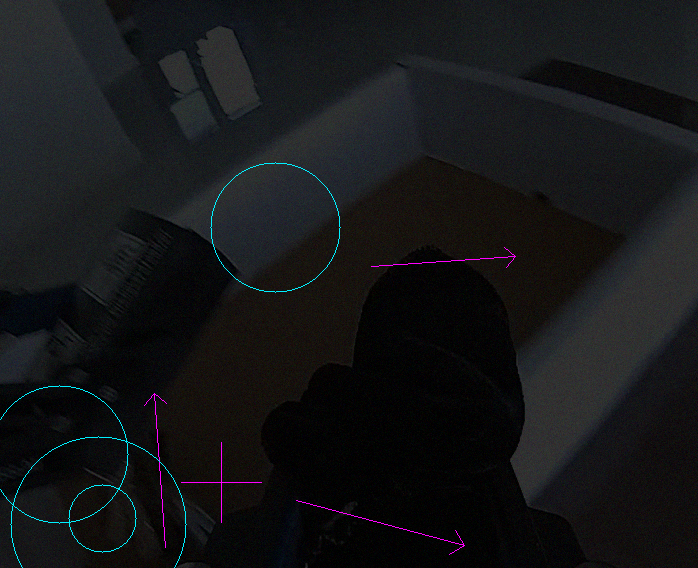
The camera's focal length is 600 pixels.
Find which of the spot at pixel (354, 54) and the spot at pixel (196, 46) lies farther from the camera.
the spot at pixel (196, 46)
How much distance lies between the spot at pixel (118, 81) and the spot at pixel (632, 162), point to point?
336.3 cm
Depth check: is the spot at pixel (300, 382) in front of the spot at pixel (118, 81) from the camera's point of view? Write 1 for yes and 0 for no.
1
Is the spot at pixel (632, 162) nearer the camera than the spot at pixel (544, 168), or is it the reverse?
the spot at pixel (632, 162)
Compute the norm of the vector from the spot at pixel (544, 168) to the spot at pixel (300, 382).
27.9 cm
